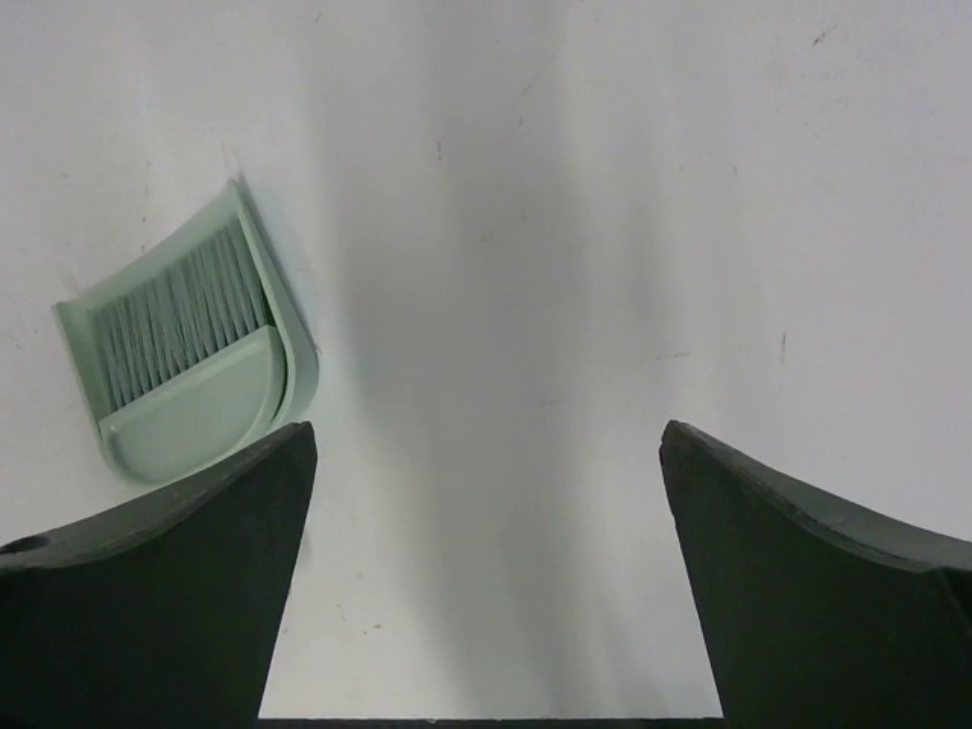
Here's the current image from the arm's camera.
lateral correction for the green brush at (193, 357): Left
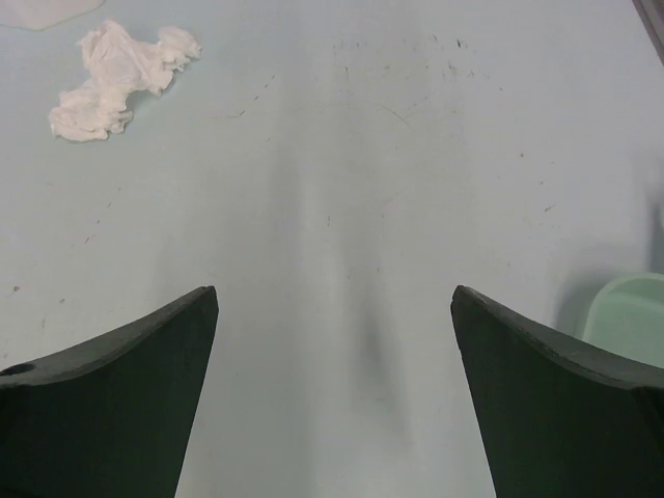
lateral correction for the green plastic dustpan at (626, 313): Right
